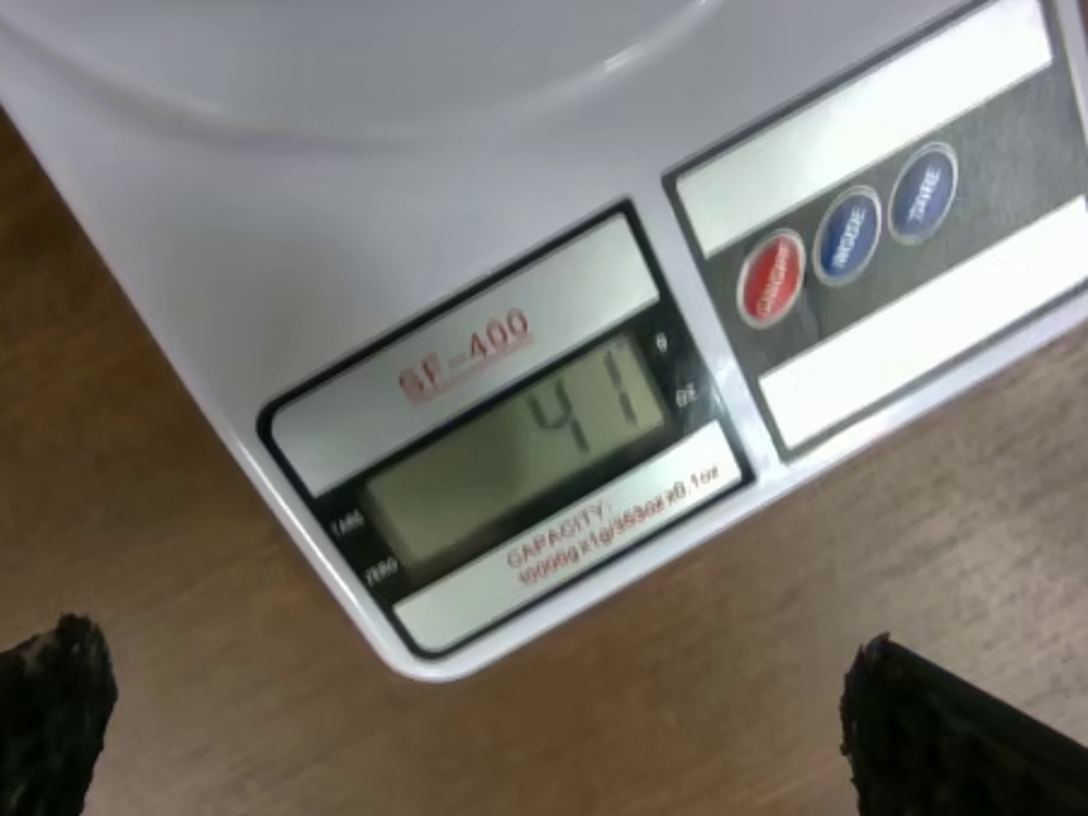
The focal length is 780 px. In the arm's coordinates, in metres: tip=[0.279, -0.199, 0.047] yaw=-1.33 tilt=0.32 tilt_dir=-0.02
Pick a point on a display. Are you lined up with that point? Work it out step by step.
Display: pixel (569, 422)
Where the gripper would land: (467, 563)
Error right in the image ≈ 0.017 m
Error up in the image ≈ 0.025 m
Image right, in the arm's axes = (cos(yaw), sin(yaw)) = (cos(-1.33), sin(-1.33)) = (0.238, -0.971)
Image up, in the arm's axes = (-sin(yaw), cos(yaw)) = (0.971, 0.238)
Move = error right · image right + error up · image up = 0.017 · (0.238, -0.971) + 0.025 · (0.971, 0.238) = (0.028, -0.011) m
Goal = tip + move = (0.279, -0.199) + (0.028, -0.011) = (0.307, -0.210) m
Distance to move = √(0.028² + (-0.011)²) = 0.030 m
Lined up (within 0.02 m)? 0.030 ≥ 0.02, so no
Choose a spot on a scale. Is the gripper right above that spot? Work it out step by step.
Scale: pixel (574, 234)
Where the gripper would land: (467, 563)
Error right in the image ≈ 0.017 m
Error up in the image ≈ 0.056 m
Image right, in the arm's axes = (cos(yaw), sin(yaw)) = (cos(-1.33), sin(-1.33)) = (0.238, -0.971)
Image up, in the arm's axes = (-sin(yaw), cos(yaw)) = (0.971, 0.238)
Move = error right · image right + error up · image up = 0.017 · (0.238, -0.971) + 0.056 · (0.971, 0.238) = (0.058, -0.003) m
Goal = tip + move = (0.279, -0.199) + (0.058, -0.003) = (0.337, -0.202) m
Distance to move = √(0.058² + (-0.003)²) = 0.058 m
Lined up (within 0.02 m)? 0.058 ≥ 0.02, so no
